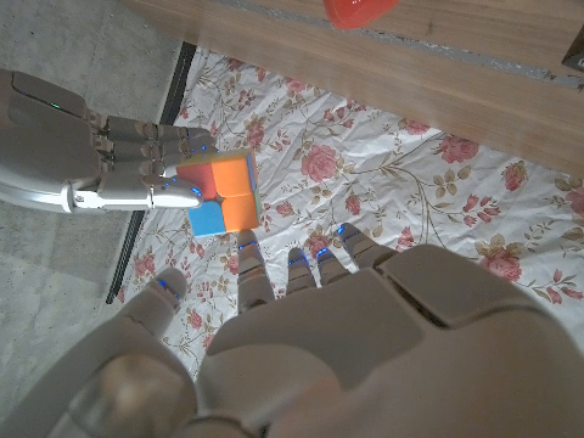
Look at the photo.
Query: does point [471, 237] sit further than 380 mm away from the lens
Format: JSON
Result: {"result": true}
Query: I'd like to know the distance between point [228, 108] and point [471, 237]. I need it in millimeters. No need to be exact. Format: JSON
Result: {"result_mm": 634}
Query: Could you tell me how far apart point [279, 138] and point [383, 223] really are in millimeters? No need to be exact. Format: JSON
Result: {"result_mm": 312}
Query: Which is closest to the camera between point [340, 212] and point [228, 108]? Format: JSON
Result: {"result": "point [340, 212]"}
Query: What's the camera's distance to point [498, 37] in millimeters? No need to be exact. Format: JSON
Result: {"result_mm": 238}
